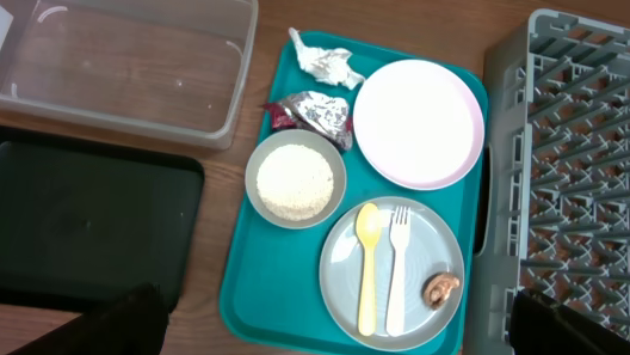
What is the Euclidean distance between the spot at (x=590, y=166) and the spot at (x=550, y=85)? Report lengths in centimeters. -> ~13.2 centimeters
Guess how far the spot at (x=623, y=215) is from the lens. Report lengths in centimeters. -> Somewhere near 52.1 centimeters.
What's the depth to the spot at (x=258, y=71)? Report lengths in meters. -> It's 0.539 meters away.
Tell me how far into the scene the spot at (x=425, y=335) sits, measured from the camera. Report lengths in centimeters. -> About 47.7 centimeters.
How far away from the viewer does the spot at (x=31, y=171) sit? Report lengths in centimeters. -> I'd say 48.9 centimeters.
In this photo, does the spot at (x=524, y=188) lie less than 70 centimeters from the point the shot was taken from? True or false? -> True
